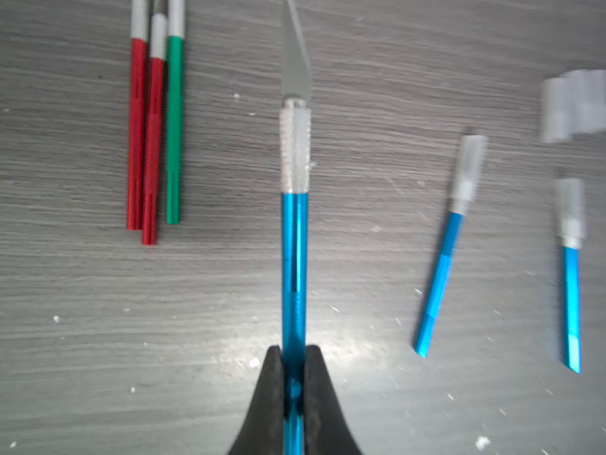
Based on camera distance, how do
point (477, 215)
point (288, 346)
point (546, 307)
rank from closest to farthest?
point (288, 346), point (477, 215), point (546, 307)

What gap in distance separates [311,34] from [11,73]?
6.26 inches

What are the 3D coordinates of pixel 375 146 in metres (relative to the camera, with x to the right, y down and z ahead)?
(0.046, -0.049, 0.165)

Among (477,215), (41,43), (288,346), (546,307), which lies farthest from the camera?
(546,307)

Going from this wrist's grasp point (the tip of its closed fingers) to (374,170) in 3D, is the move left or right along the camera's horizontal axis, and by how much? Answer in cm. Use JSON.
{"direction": "right", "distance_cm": 5.1}

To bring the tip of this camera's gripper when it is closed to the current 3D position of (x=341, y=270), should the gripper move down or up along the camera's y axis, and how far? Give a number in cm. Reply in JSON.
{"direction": "up", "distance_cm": 2.2}

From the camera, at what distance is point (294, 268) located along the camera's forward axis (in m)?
0.074

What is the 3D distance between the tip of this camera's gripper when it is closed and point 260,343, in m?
0.072

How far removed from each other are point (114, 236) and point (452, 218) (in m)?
0.212

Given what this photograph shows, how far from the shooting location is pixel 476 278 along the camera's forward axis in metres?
0.192

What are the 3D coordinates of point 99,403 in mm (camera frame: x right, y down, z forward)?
(-119, 96, 144)

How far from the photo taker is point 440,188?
17.8cm

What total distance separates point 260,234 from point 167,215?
0.053 m

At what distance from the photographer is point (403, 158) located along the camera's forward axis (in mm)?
170

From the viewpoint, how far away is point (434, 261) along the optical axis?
18.3 cm

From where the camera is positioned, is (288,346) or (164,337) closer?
(288,346)

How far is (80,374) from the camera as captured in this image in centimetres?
14.0

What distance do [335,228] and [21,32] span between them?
0.193 metres

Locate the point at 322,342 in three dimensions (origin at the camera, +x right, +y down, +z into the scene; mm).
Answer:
(12, 71, 171)

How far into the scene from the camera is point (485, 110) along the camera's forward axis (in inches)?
7.05

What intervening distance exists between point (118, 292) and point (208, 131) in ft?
0.330

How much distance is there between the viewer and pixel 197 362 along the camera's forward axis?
0.154m

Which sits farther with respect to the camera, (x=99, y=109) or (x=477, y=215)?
(x=477, y=215)

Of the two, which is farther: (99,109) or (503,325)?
(503,325)

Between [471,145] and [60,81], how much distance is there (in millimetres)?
244

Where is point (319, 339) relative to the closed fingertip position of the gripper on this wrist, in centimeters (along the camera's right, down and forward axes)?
(1.6, 2.1, 7.4)

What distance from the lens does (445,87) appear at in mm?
171
